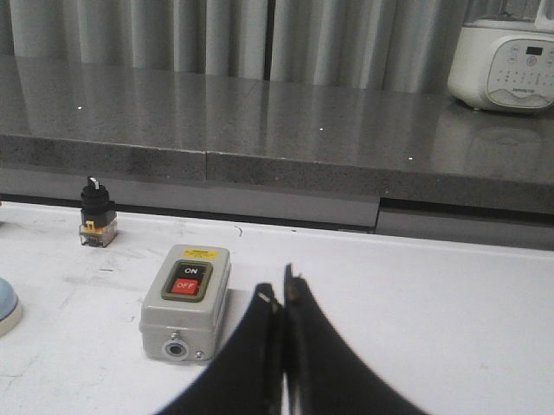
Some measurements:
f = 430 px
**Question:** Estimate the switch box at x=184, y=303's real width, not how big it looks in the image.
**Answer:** About 0.067 m

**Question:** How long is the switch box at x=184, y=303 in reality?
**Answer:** About 0.105 m

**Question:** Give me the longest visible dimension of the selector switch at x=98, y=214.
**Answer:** About 0.074 m

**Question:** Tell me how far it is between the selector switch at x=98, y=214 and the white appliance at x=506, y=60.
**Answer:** About 0.756 m

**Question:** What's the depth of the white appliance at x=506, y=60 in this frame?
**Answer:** About 0.798 m

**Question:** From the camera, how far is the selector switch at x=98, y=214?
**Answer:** About 0.466 m

